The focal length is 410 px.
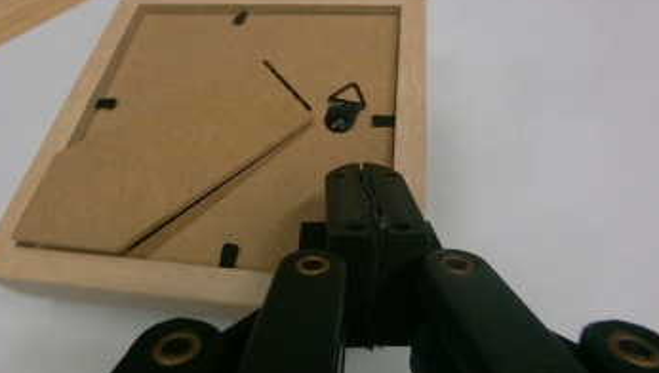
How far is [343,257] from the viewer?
0.08 m

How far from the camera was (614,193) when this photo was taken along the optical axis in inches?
5.54

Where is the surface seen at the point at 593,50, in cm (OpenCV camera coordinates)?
(10.9, -5.6, 17.2)

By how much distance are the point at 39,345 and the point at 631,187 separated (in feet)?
0.66

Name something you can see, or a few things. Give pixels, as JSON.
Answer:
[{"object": "small metal hanger", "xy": [343, 109]}]

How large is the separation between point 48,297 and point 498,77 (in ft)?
0.60

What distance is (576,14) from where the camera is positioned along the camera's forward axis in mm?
182

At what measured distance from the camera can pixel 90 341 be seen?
0.13 m

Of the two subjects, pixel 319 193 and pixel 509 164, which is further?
pixel 509 164

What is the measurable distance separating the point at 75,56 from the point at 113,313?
130mm

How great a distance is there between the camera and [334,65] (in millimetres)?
150

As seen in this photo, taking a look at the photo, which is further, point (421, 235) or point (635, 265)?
point (635, 265)

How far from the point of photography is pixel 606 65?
0.17 metres

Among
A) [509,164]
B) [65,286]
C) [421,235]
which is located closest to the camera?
[421,235]

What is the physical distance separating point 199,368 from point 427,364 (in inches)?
1.63

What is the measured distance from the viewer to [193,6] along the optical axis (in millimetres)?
170

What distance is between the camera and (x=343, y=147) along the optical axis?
12.6 cm

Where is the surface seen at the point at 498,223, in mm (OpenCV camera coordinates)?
(56, 12, 138)
